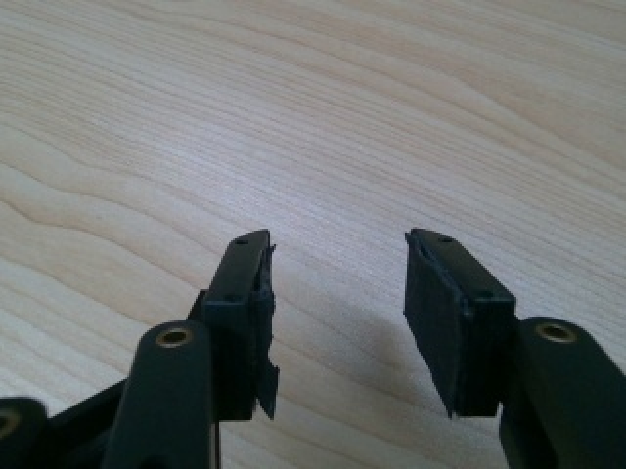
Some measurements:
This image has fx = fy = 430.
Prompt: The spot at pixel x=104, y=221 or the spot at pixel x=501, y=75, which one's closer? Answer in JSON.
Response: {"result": "spot at pixel x=104, y=221"}

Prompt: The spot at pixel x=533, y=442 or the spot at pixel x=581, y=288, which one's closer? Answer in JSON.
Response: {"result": "spot at pixel x=533, y=442"}

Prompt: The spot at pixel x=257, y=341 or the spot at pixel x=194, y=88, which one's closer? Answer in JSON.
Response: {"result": "spot at pixel x=257, y=341"}

